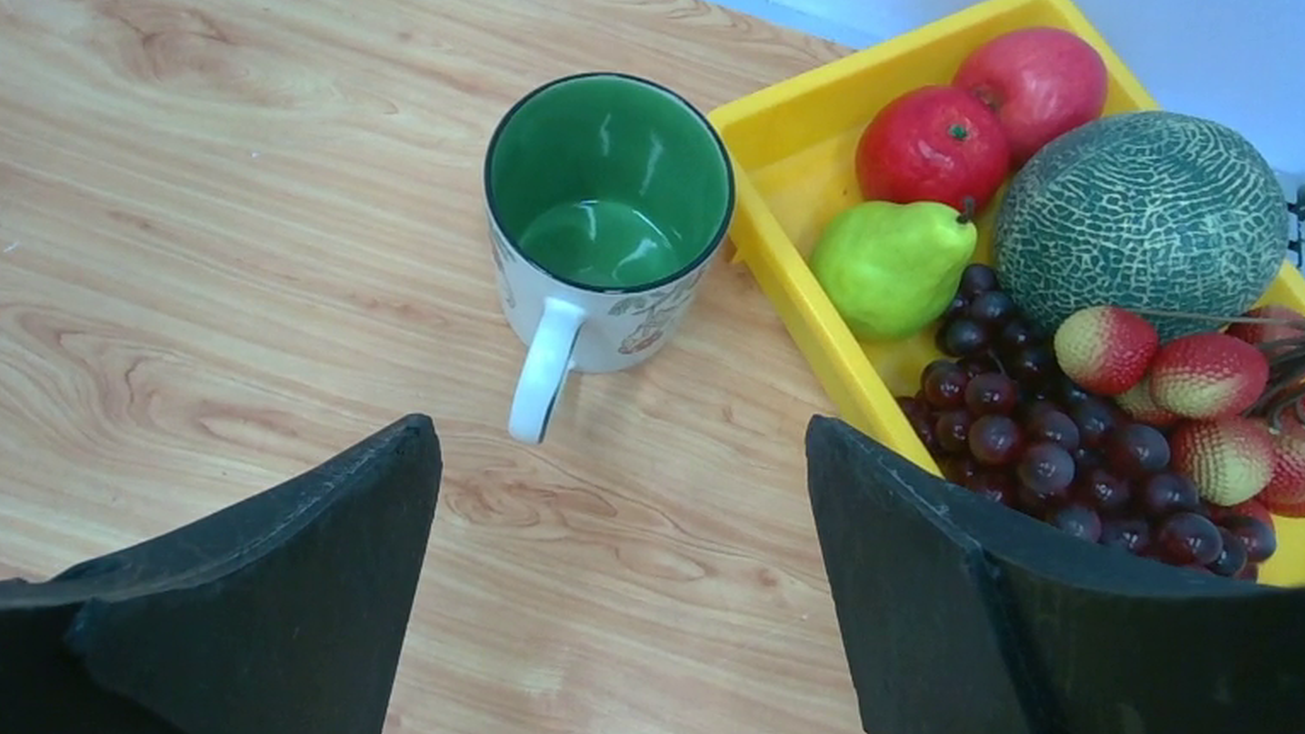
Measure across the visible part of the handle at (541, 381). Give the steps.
True size ≈ 5.9 cm
Opposite edges: (523, 439), (567, 302)
Size in pixels = √((567 − 523)² + (439 − 302)²) = 144 px
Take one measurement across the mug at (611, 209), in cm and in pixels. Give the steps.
True size ≈ 13.5 cm
Opposite edges: (598, 73), (627, 366)
Size in pixels = √((627 − 598)² + (366 − 73)²) = 294 px
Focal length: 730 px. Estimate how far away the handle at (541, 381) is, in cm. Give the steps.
Depth = focal length × true size / size in pixels = 730 × 5.9 / 144 = 29.9 cm
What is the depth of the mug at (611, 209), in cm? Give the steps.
Depth = focal length × true size / size in pixels = 730 × 13.5 / 294 = 33.5 cm
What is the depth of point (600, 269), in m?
0.399
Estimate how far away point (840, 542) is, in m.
0.126
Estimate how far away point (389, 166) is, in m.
0.407
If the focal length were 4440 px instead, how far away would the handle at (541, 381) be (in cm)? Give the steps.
Depth = focal length × true size / size in pixels = 4440 × 5.9 / 144 = 181.9 cm
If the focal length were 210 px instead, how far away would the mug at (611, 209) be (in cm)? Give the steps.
Depth = focal length × true size / size in pixels = 210 × 13.5 / 294 = 9.6 cm
